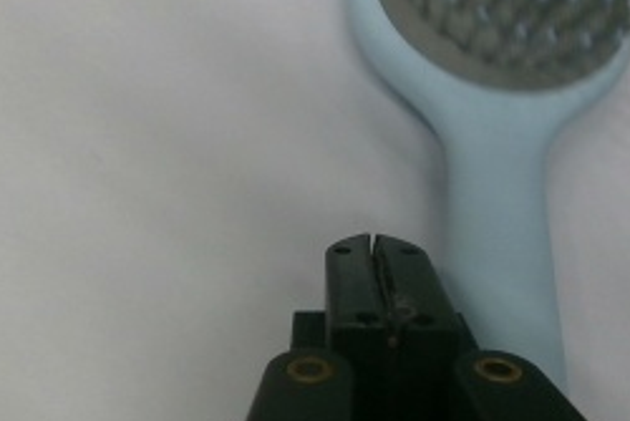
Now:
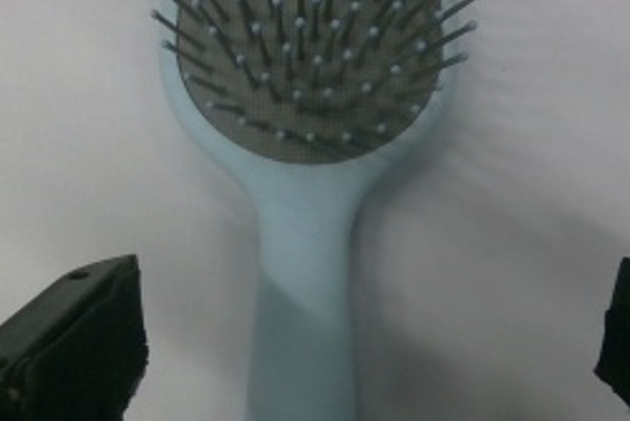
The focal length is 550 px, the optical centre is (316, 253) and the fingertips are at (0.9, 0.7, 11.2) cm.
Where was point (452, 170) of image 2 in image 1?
[616, 134]
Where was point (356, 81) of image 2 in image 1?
[558, 16]
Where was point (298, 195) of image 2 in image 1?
[497, 119]
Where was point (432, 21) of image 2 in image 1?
out of view
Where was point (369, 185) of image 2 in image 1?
[563, 119]
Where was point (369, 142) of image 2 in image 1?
[565, 76]
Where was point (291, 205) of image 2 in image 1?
[490, 128]
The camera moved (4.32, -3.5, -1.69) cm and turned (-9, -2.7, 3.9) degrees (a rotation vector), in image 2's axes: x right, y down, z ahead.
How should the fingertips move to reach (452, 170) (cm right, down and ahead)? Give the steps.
Match in image 1: (616, 134)
Lens distortion: small
With the camera's turn undone = (616, 134) rotated by (9, 2.7, -3.9) degrees = (655, 12)
Disparity in x = 655 − 452 = 203 px
Pixels from centre = 655 − 316 = 339 px
Depth = (focal length × move right − pixels from centre × move ahead) ÷ disparity = (550 × 4.32 − 339 × (-1.69)) ÷ 203 = (2376 − (-572.91)) ÷ 203 = 2948.91 ÷ 203 = 14.5 cm
Right of the camera = (x − centre x) × depth ÷ focal length = (452 − 316) × 14.5 ÷ 550 = 3.6 cm
Down from the camera = (y − centre y) × depth ÷ focal length = (170 − 253) × 14.5 ÷ 550 = -2.2 cm
From the fingertips = (right, down, depth) − fingertips = (3.6, -2.2, 14.5) − (0.9, 0.7, 11.2) = (2.7, -2.9, 3.3) cm
Between the fingers? no
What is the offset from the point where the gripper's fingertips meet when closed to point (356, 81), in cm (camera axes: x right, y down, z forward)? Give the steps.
Match in image 1: (558, 16)
Lens distortion: small
With the camera's turn undone = (558, 16) rotated by (9, 2.7, -3.9) degrees = (591, -121)
Disparity in x = 591 − 356 = 235 px
Pixels from centre = 591 − 316 = 275 px
Depth = (focal length × move right − pixels from centre × move ahead) ÷ disparity = (550 × 4.32 − 275 × (-1.69)) ÷ 235 = (2376 − (-464.75)) ÷ 235 = 2840.75 ÷ 235 = 12.1 cm
Right of the camera = (x − centre x) × depth ÷ focal length = (356 − 316) × 12.1 ÷ 550 = 0.9 cm
Down from the camera = (y − centre y) × depth ÷ focal length = (81 − 253) × 12.1 ÷ 550 = -3.8 cm
From the fingertips = (right, down, depth) − fingertips = (0.9, -3.8, 12.1) − (0.9, 0.7, 11.2) = (0.0, -4.5, 0.9) cm
Between the fingers? no
